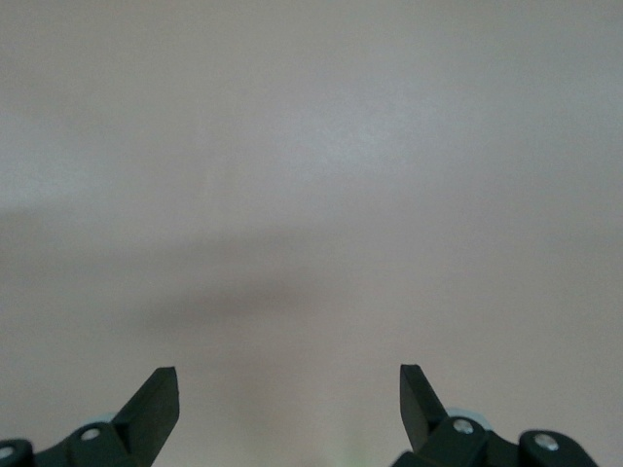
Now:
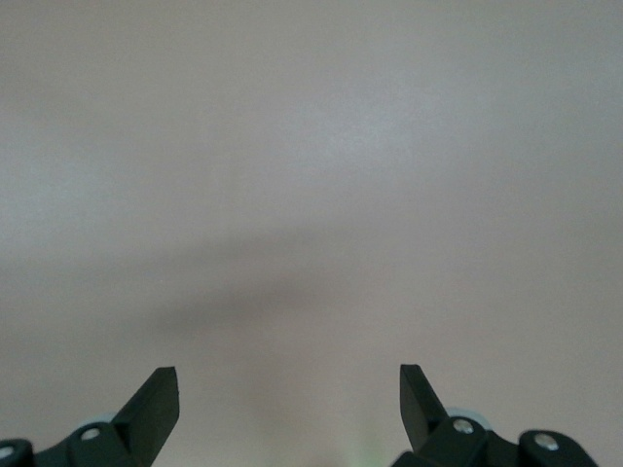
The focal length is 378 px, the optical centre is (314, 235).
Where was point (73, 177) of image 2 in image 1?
[63, 173]
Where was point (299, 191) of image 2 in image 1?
[294, 196]
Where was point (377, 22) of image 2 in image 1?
[377, 33]
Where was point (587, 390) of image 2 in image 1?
[568, 402]
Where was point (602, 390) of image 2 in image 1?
[582, 402]
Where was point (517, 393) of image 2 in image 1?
[501, 403]
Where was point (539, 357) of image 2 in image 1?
[524, 368]
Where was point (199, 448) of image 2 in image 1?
[182, 453]
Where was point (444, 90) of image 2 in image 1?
[441, 103]
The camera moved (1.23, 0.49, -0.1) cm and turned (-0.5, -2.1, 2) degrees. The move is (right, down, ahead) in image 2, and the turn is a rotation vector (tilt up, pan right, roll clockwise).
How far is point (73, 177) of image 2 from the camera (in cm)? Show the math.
Match in image 1: (63, 173)
Lens distortion: small
With the camera's turn undone = (63, 173) rotated by (0.5, 2.1, -2) degrees = (80, 179)
Parallax in x = 80 - 73 = 7 px, too small to triangulate
Estimated depth ≈ 62.4 cm
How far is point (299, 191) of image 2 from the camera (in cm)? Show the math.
Match in image 1: (294, 196)
Lens distortion: small
With the camera's turn undone = (294, 196) rotated by (0.5, 2.1, -2) degrees = (306, 193)
Parallax in x = 306 - 299 = 7 px, too small to triangulate
Estimated depth ≈ 62.1 cm
